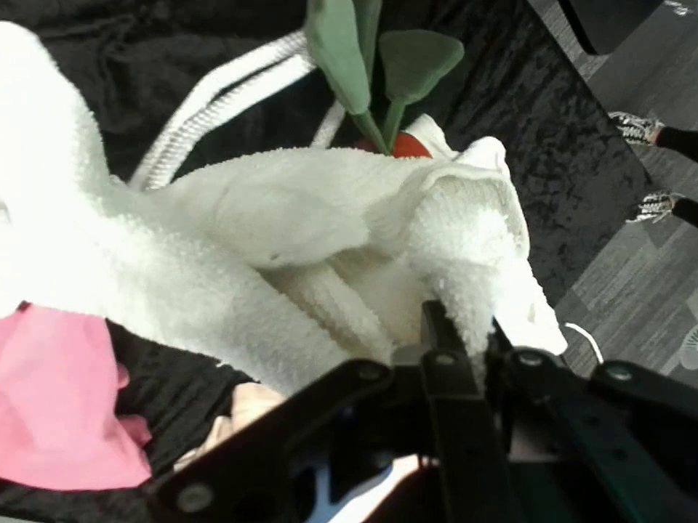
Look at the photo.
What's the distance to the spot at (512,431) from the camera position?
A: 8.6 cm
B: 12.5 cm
B

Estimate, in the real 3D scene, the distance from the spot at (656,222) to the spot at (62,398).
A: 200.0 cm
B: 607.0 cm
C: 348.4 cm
A

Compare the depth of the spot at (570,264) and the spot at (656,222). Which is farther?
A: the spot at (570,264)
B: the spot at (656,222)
B

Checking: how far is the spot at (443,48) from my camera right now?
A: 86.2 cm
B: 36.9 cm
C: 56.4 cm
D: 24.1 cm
B

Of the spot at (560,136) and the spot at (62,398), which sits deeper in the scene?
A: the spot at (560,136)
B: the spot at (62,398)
A

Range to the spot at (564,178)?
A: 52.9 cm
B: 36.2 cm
A

